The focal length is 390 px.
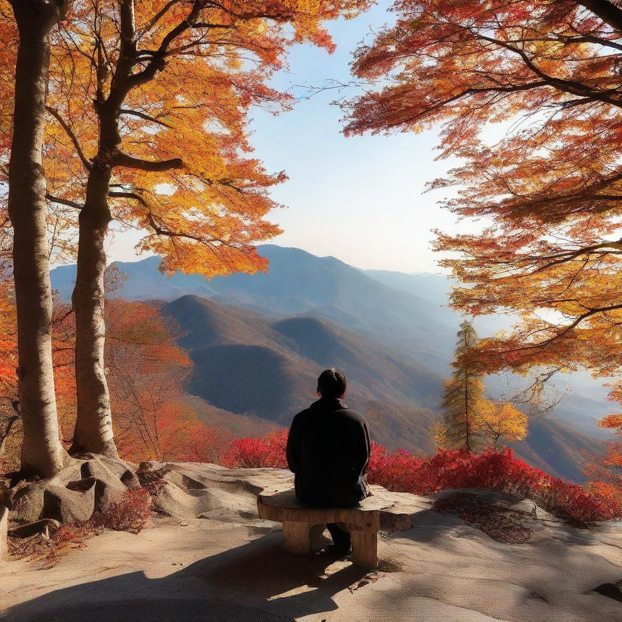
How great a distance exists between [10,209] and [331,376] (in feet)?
14.2

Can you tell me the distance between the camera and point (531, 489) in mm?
7586

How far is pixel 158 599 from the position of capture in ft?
8.11

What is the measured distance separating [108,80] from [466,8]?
20.9 feet

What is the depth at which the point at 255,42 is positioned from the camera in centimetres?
668

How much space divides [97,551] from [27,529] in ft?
2.77

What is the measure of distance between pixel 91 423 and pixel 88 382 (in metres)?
0.63

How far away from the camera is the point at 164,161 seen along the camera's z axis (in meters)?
6.68

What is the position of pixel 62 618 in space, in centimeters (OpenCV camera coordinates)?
(-144, 179, 225)

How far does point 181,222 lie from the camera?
321 inches

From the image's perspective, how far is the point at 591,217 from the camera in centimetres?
650

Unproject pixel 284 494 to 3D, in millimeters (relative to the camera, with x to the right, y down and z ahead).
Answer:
(-238, 1648, 3486)

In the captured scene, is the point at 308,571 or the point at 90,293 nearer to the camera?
the point at 308,571

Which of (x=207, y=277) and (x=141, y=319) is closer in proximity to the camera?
(x=207, y=277)

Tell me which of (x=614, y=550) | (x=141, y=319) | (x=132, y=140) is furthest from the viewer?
(x=141, y=319)

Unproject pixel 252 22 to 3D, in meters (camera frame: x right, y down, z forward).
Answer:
(-0.99, -4.86, 6.52)

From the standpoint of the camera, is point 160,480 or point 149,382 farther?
point 149,382

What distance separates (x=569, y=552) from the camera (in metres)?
4.82

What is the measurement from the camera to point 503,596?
3127 millimetres

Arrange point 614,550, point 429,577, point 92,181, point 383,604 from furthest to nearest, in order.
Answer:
point 92,181
point 614,550
point 429,577
point 383,604

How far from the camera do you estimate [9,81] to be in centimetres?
637

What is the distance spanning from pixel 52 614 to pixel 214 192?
22.5 ft

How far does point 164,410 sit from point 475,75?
26791 mm
